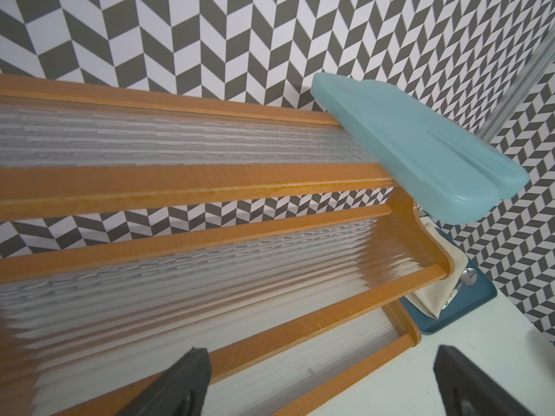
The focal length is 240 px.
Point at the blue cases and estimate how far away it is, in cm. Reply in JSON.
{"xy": [410, 148], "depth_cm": 18.8}
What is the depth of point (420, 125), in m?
0.239
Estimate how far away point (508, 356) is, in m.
0.467
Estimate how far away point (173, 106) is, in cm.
15.8
